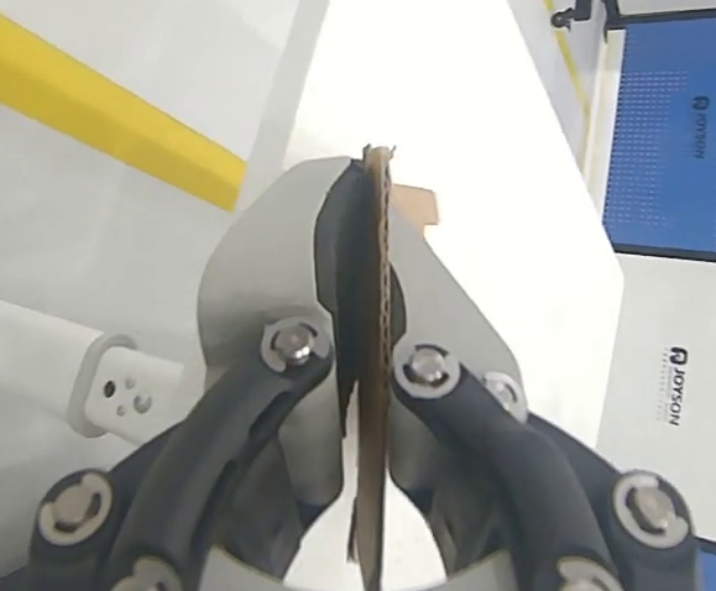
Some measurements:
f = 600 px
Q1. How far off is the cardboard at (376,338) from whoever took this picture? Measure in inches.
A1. 4.3in.

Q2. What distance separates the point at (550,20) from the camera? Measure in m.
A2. 2.576m.

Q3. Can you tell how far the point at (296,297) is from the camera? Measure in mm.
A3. About 101mm.

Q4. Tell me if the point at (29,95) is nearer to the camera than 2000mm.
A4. yes

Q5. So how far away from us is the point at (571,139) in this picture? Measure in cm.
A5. Roughly 319.2cm from the viewpoint.

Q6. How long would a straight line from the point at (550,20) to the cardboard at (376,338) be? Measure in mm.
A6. Close to 2918mm.

